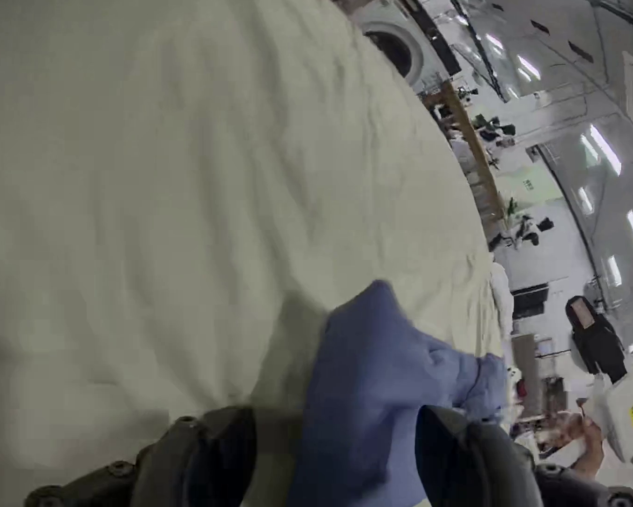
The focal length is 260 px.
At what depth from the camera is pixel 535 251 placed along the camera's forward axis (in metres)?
4.11

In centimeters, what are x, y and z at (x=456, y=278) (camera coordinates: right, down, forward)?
(21.8, 3.4, 37.5)

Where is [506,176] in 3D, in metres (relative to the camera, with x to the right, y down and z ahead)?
(3.852, -1.745, 4.464)

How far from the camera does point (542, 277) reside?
401.4 centimetres

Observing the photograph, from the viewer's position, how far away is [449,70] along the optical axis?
1123mm

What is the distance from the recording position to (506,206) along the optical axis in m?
3.90

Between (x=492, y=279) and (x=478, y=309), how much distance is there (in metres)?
0.34

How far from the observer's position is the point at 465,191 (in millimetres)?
793

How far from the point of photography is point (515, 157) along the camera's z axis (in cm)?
540.1

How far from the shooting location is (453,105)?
1.33 meters

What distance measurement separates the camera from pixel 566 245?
4061 mm

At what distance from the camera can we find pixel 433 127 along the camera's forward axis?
717mm

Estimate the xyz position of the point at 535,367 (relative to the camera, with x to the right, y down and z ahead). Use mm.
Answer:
(2733, 1325, 2330)
